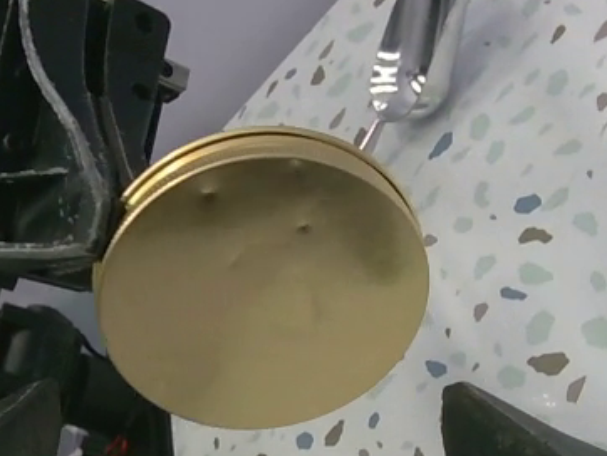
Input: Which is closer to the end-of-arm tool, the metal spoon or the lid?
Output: The lid.
